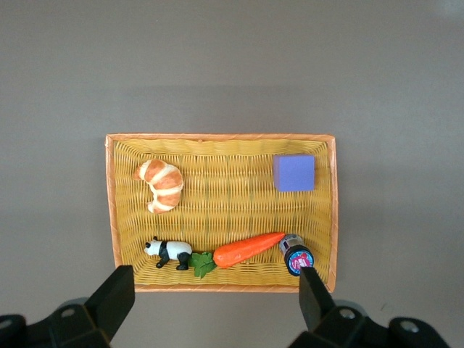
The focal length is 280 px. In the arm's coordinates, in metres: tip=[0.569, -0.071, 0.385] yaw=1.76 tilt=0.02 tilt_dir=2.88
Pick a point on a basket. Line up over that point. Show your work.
Basket: pixel (230, 202)
Spot straight below the gripper: (227, 195)
Gap right in the picture ≈ 0.007 m
Gap up in the picture ≈ -0.013 m
Picture right, in the arm's axes = (cos(yaw), sin(yaw)) = (cos(1.76), sin(1.76)) = (-0.188, 0.982)
Picture up, in the arm's axes = (-sin(yaw), cos(yaw)) = (-0.982, -0.188)
Move = gap right * picture right + gap up * picture up = 0.007 * (-0.188, 0.982) + (-0.013) * (-0.982, -0.188) = (0.011, 0.009) m
Target = tip + move = (0.569, -0.071) + (0.011, 0.009) = (0.580, -0.062) m
Distance to move = sqrt(0.011^2 + 0.009^2) = 0.014 m
Lined up before the move (within 0.02 m)? 0.014 < 0.02, so yes
